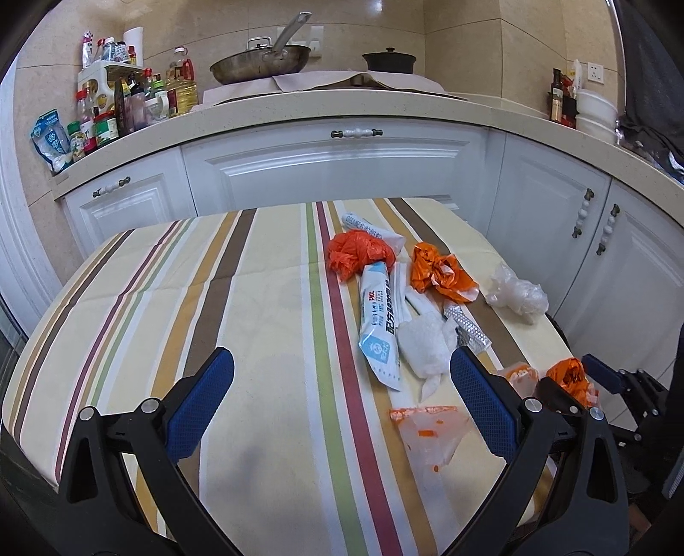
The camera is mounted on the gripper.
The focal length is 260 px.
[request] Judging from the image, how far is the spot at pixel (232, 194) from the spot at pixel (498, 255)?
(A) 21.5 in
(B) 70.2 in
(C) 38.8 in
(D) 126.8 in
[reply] (A)
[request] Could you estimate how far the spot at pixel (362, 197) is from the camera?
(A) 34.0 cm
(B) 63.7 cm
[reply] (B)
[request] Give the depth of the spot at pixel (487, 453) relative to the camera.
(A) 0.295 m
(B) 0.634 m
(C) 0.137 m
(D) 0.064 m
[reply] (C)
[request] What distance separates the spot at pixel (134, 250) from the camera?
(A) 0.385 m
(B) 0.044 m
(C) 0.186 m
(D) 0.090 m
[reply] (A)
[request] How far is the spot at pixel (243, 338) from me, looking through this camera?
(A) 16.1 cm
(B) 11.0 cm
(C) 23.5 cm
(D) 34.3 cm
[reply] (C)
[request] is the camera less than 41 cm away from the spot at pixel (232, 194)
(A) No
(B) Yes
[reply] (A)
